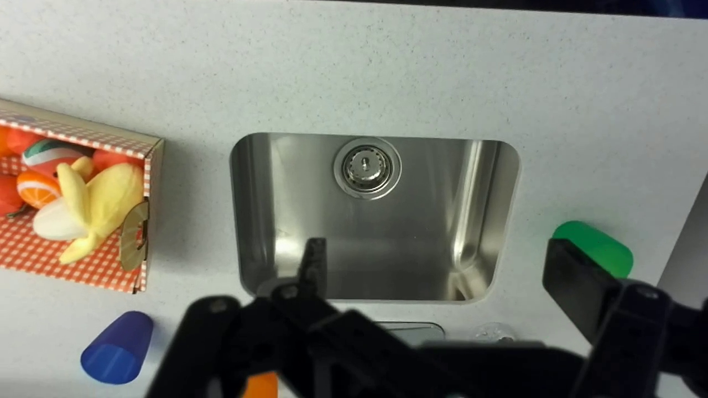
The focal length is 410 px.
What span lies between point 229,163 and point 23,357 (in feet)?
1.638

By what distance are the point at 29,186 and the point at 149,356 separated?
336mm

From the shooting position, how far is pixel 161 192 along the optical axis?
1.763ft

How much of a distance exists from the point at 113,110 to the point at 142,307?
30.1 centimetres

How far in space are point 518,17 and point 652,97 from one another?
0.671 ft

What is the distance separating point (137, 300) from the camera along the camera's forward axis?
0.613 metres

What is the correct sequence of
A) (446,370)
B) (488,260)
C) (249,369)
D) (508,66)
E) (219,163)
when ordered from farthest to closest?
(488,260) > (219,163) > (508,66) > (249,369) > (446,370)

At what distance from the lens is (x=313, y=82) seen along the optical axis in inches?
18.96

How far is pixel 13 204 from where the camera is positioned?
1.594ft

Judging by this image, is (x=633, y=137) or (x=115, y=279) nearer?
(x=115, y=279)

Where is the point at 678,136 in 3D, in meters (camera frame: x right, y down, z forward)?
(0.417, -0.082, 0.524)

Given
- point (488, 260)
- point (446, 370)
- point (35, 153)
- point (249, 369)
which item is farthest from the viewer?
point (488, 260)

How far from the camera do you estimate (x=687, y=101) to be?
0.505 metres

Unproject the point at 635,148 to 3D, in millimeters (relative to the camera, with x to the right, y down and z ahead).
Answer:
(364, -67, 530)

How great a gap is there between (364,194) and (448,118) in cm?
25.8

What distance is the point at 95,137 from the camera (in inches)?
16.42

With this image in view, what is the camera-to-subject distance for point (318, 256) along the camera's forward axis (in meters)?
0.140

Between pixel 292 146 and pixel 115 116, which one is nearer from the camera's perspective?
pixel 115 116

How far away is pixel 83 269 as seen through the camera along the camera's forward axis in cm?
48.0

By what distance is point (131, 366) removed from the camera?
568mm

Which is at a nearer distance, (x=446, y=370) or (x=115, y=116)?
(x=446, y=370)

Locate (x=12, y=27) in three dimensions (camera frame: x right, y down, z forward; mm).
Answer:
(-378, -190, 447)

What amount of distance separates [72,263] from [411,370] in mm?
534
